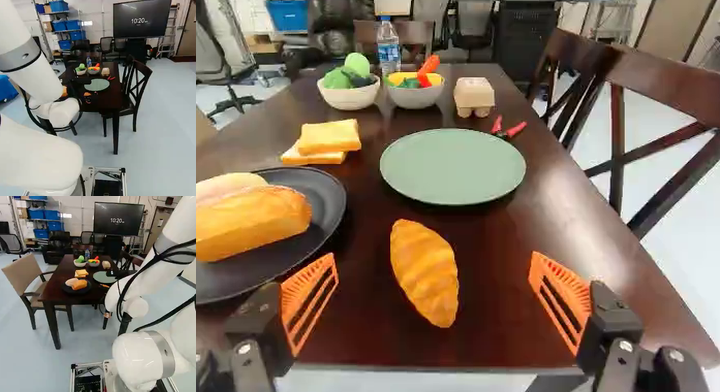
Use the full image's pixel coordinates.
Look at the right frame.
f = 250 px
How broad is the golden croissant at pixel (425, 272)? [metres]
0.065 m
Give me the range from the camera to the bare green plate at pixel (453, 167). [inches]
17.7 in
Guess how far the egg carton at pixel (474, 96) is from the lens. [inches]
23.8 in
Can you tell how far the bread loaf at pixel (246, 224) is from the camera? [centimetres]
27.9 cm
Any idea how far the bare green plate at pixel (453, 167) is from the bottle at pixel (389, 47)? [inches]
17.7 in
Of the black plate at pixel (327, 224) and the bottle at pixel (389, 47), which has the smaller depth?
the black plate
